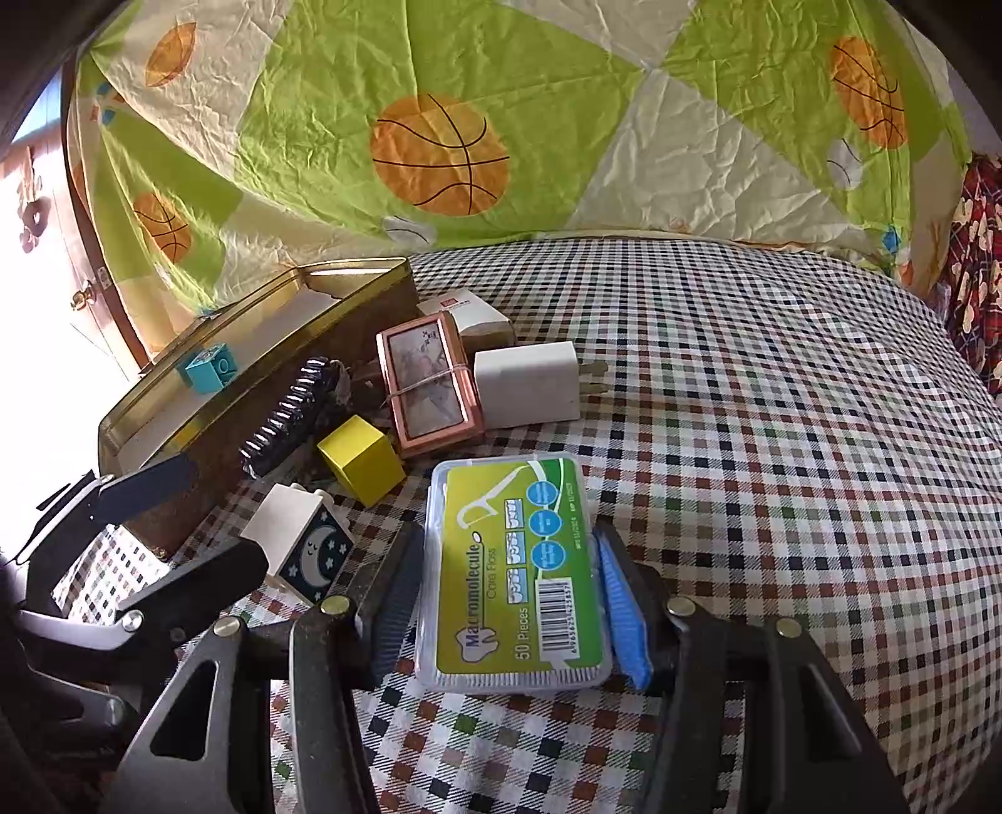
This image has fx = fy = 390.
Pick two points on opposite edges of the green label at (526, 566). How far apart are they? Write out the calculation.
Actual size ~ 4.2 cm
Endpoints: (441, 573), (590, 561)
Apparent size = sqrt((590 - 441)**2 + (573 - 561)**2) = 149 px
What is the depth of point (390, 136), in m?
0.32
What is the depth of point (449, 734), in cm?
9.1
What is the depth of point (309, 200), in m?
0.39
